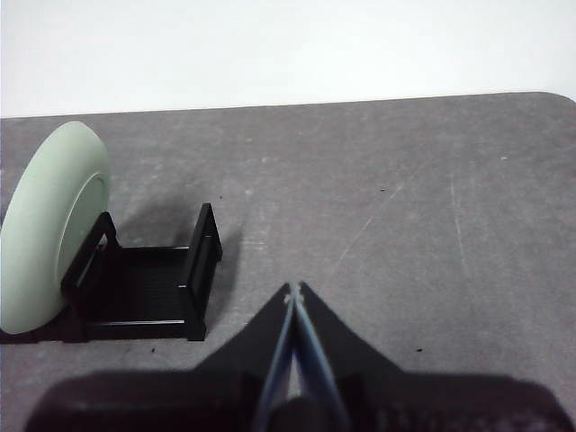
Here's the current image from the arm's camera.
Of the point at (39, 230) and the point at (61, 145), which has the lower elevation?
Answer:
The point at (39, 230)
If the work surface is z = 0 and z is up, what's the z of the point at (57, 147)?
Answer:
About 0.183m
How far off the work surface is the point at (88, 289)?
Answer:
About 0.030m
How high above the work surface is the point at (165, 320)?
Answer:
About 0.018m
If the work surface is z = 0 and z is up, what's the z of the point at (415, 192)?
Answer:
About 0.000m
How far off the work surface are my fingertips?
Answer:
About 0.234m
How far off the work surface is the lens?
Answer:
About 0.336m
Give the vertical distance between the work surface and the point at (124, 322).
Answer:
About 0.019m
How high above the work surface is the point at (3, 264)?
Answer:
About 0.138m
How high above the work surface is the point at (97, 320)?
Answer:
About 0.017m
